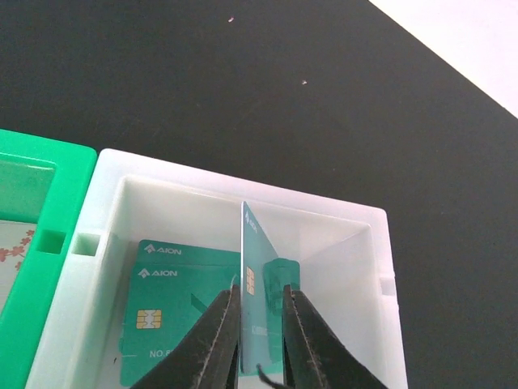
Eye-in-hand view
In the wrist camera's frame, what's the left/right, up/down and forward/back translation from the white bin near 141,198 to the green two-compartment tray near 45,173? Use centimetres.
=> left: 2.8, then up: 0.8, then back: 1.6
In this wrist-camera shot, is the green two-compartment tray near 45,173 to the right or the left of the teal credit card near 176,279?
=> left
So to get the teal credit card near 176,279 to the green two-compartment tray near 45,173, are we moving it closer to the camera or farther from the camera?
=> closer
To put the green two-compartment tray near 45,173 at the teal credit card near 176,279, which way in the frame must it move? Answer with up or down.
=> down
